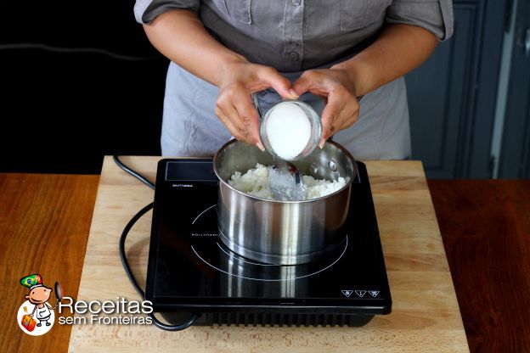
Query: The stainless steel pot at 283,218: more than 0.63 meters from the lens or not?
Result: yep
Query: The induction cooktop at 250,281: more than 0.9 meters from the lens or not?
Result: yep
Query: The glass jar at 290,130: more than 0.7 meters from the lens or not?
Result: yep
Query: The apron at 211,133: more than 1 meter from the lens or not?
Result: yep
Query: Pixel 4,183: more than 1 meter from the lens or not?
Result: yep
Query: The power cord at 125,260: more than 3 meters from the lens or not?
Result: nope
